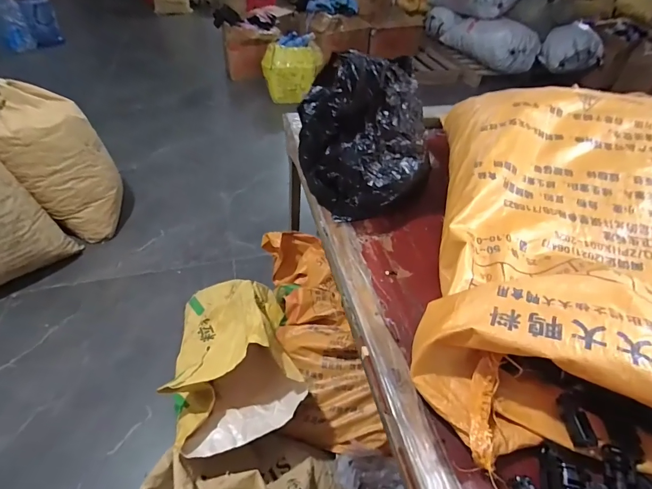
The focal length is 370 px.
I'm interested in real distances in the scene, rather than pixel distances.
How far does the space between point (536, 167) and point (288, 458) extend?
2.714ft

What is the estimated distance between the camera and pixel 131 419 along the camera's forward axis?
1.105 m

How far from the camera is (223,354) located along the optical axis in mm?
874

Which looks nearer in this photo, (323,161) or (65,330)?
(323,161)

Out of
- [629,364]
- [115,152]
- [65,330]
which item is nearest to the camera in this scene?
[629,364]

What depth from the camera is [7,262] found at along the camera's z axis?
4.258 feet

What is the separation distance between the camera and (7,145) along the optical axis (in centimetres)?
133.6

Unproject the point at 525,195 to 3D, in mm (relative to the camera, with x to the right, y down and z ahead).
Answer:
(340, -84, 624)

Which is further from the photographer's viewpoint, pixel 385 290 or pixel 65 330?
pixel 65 330

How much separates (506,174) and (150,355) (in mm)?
1183

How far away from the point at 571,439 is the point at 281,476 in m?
0.647

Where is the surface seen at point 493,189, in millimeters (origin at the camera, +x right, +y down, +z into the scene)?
(273, -89, 595)

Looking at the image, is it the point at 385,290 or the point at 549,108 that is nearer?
the point at 385,290

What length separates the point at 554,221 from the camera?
594mm

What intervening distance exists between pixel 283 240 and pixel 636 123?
0.876 meters

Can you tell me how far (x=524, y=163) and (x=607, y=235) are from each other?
0.175 metres

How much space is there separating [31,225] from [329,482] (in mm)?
1324

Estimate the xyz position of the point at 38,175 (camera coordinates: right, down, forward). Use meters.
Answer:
(-1.080, -0.258, 1.372)

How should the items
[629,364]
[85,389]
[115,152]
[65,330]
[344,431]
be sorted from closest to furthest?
[629,364] → [344,431] → [85,389] → [65,330] → [115,152]

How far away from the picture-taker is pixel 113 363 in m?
1.158

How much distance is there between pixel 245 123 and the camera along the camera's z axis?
2.039 metres

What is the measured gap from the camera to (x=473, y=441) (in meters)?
0.381

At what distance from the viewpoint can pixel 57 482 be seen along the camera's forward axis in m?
0.930
